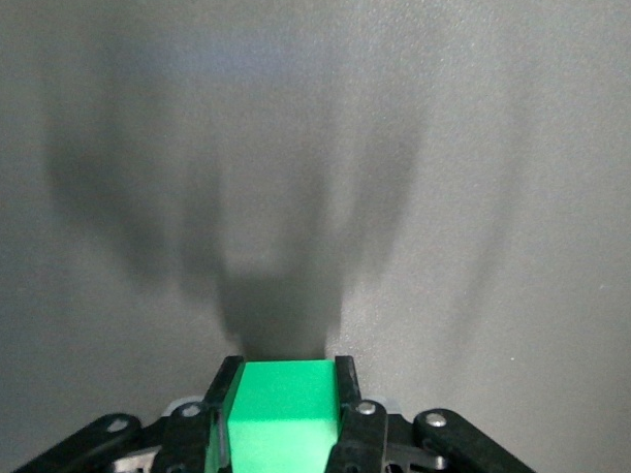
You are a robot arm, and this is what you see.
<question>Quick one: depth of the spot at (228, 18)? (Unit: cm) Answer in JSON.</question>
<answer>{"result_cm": 14.0}</answer>
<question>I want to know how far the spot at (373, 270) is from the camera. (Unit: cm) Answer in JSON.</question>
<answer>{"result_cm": 17.0}</answer>
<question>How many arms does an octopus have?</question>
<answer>An octopus has eight arms.</answer>
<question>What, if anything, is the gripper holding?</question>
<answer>The gripper is holding a bright green block between its fingers.</answer>
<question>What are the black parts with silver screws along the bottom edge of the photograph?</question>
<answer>They are the fingers and linkages of a robotic gripper.</answer>
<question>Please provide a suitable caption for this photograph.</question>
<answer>A black gripper grasps a green block in front of a plain grey surface.</answer>
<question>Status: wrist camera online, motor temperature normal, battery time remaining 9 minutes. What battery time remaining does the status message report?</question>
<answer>The status message reports 9 minutes of battery time remaining.</answer>
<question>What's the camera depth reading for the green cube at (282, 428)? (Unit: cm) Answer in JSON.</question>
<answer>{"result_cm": 11.6}</answer>
